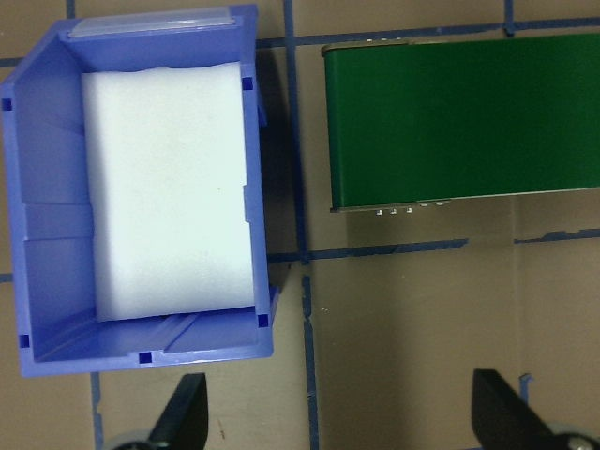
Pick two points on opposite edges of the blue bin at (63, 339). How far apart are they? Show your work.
Physical size: about 20.5 cm
Edges: (8, 200), (260, 181)
Size in the image = sqrt((260 - 8)^2 + (200 - 181)^2) = 253 px
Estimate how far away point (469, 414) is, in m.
0.48
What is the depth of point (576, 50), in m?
0.41
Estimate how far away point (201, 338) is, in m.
0.38
